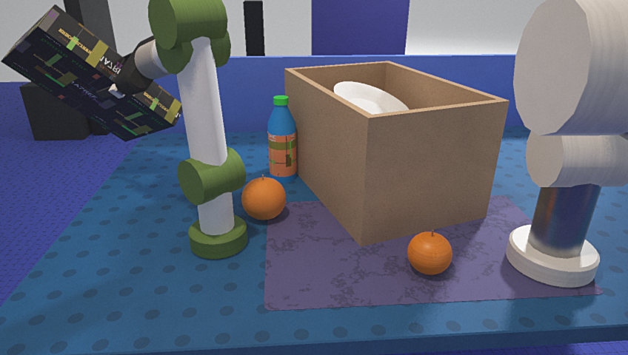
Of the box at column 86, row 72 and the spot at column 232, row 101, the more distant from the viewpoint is the spot at column 232, row 101.
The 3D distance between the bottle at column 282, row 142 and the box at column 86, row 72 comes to 38.0 centimetres.
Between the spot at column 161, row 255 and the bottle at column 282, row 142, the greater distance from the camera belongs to the bottle at column 282, row 142.
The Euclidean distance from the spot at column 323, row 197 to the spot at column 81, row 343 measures 46.1 centimetres.
